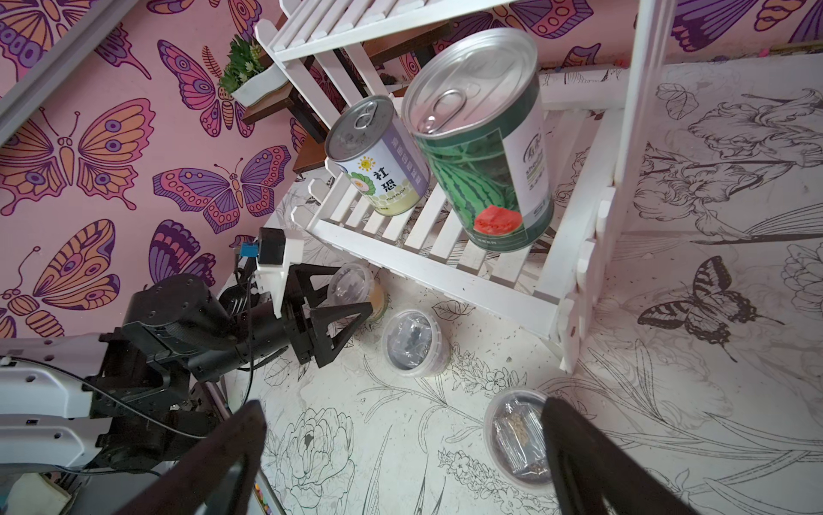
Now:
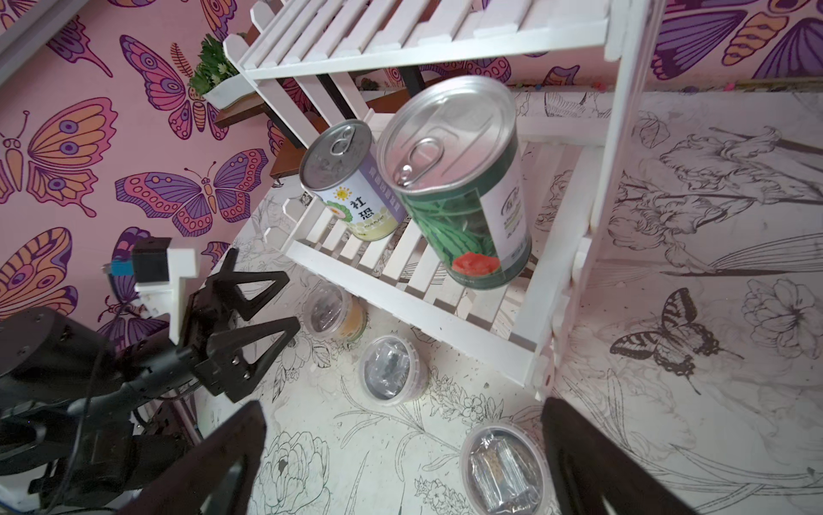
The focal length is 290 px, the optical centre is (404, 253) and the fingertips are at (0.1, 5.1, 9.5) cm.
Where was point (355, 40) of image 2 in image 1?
[378, 7]
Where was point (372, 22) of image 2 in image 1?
out of view
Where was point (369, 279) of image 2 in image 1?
[392, 249]
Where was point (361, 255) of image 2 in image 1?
[384, 230]
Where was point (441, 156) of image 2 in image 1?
[463, 104]
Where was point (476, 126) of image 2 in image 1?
[497, 73]
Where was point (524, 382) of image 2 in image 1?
[549, 333]
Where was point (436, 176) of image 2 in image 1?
[459, 121]
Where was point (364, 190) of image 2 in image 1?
[387, 160]
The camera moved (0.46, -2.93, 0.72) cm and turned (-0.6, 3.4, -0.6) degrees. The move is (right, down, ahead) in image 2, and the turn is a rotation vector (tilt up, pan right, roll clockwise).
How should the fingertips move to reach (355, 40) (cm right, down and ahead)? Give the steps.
Same point in image 1: (378, 7)
Lens distortion: small
Corrected for the turn = (378, 7) rotated by (0.6, -3.4, 0.6) degrees = (363, 0)
Shift in y = 0 − 40 = -40 px
Pixels from centre = 0 − 253 = -253 px
Depth = (focal length × move down − pixels from centre × move ahead) / shift = (290 × (-2.93) − (-253) × 0.72) / (-40) = (-849.7 − (-182.16)) / (-40) = -667.54 / (-40) = 16.7 cm
Right of the camera ≈ -2.8 cm
Down from the camera ≈ -11.4 cm
From the fingertips = (right, down, depth) − fingertips = (-2.8, -11.4, 16.7) − (0.1, 5.1, 9.5) = (-2.9, -16.5, 7.2) cm
Between the fingers? no
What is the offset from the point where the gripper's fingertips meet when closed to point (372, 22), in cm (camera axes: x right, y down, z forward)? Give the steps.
Same point in image 1: out of view, so can't triangulate
Depth by eye ≈ 17.8 cm
Right of the camera ≈ -1.9 cm
Down from the camera ≈ -13.2 cm
From the fingertips = (right, down, depth) − fingertips = (-1.9, -13.2, 17.8) − (0.1, 5.1, 9.5) = (-2.0, -18.3, 8.3) cm
Between the fingers? no
